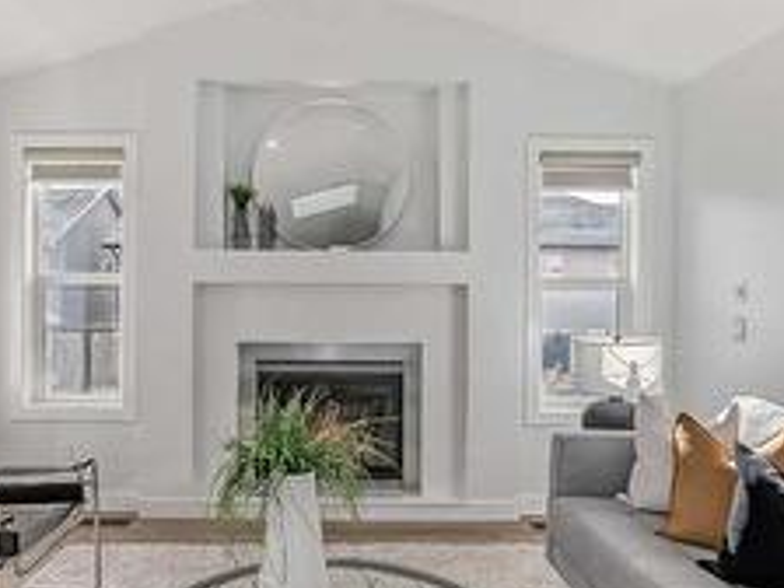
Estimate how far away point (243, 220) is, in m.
4.691
